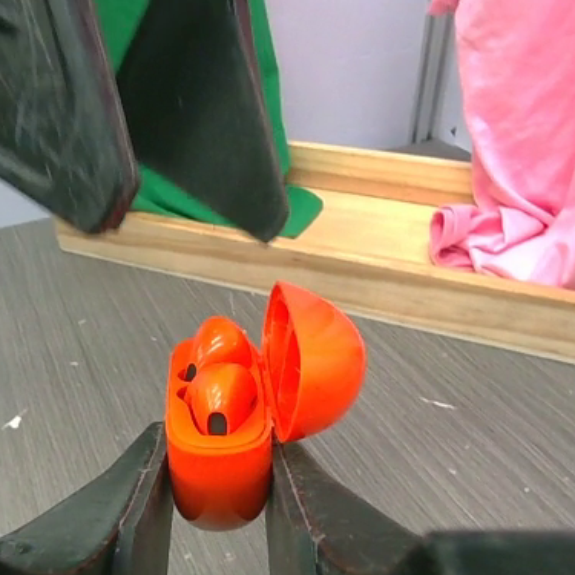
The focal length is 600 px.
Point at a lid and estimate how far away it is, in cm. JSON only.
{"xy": [316, 361], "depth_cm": 10.7}
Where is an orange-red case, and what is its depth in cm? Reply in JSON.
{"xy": [216, 485], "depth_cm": 11.0}
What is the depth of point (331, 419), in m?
0.111
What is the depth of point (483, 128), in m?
0.543
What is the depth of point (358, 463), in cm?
37.5
